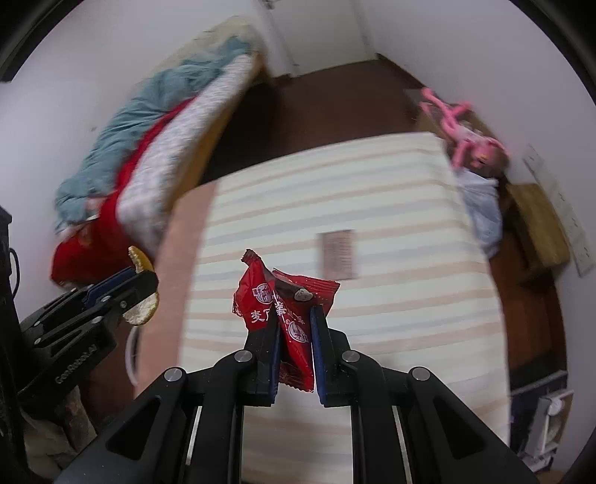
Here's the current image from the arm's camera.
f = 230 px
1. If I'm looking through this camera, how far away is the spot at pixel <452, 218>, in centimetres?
~26.5 cm.
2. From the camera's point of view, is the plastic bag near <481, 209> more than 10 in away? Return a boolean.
True
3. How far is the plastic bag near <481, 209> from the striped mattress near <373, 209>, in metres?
~0.551 m.
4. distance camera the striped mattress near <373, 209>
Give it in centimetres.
~31.6 cm.
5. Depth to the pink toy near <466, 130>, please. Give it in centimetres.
~58.2 cm.
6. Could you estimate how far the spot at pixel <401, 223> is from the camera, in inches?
~11.4 in.
